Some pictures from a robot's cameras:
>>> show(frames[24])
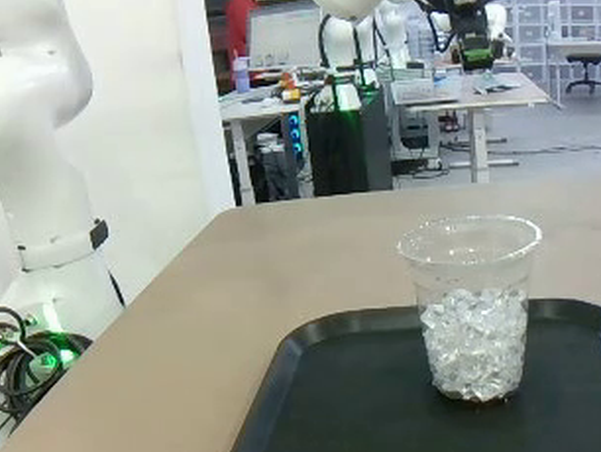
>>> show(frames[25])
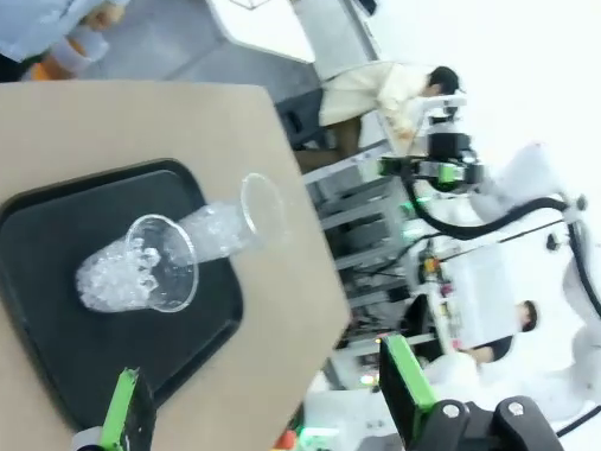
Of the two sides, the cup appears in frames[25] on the left.
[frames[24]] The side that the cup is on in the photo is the right.
